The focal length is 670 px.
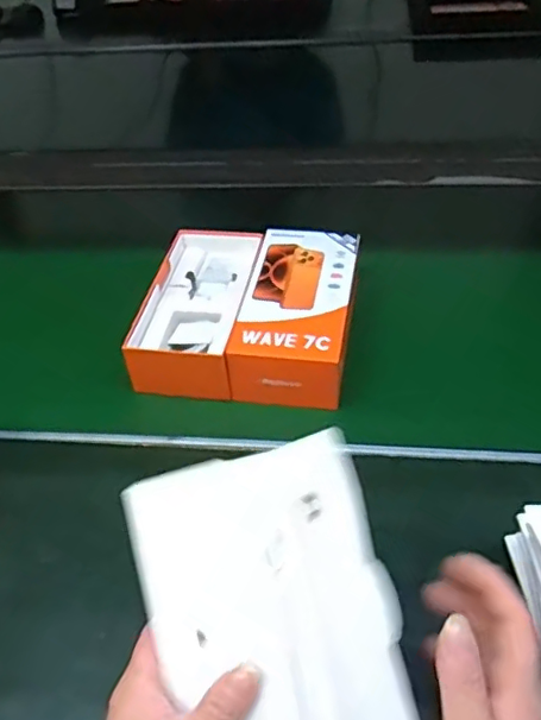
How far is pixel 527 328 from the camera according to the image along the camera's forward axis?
0.608m

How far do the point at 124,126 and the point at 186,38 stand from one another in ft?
0.718

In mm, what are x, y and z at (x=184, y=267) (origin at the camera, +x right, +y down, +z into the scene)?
(-85, -91, 662)

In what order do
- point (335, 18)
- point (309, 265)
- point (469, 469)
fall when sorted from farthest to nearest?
point (335, 18) → point (309, 265) → point (469, 469)

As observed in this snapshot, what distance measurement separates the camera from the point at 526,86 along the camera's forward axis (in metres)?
1.175

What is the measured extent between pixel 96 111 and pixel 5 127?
20.2cm

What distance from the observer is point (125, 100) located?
4.417ft

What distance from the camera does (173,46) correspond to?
130.7 cm

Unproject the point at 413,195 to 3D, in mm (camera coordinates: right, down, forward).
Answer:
(196, -226, 925)

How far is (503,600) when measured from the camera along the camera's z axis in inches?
12.05

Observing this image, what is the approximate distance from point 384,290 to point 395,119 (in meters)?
0.686

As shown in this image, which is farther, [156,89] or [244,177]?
[156,89]

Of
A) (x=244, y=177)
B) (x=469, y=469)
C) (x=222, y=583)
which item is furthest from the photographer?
(x=244, y=177)

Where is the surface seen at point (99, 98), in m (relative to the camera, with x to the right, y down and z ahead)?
(-0.345, -0.527, 1.354)

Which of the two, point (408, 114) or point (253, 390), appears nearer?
point (253, 390)

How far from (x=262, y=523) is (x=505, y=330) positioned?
36.7 cm

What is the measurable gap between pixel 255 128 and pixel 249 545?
126.6 centimetres

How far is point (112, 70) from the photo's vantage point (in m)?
1.318

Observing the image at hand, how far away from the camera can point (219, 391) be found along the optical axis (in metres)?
0.566

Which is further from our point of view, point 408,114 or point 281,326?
point 408,114

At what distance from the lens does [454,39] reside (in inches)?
46.59

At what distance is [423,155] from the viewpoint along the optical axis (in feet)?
2.756

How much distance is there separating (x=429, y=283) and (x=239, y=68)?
96.4 centimetres
